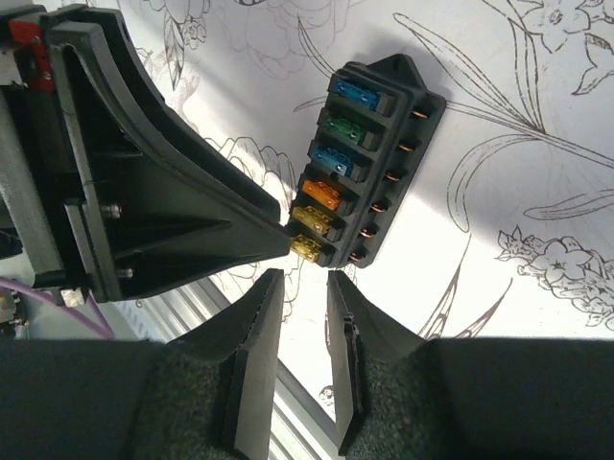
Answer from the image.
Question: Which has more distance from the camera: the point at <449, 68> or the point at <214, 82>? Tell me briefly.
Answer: The point at <214, 82>, I'd say.

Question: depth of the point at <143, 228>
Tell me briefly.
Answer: The camera is 157 mm from the point at <143, 228>.

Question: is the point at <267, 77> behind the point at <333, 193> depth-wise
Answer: yes

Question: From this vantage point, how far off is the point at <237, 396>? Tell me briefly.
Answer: The camera is 61 mm from the point at <237, 396>.

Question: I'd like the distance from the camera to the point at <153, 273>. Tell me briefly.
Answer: The point at <153, 273> sits about 165 mm away.

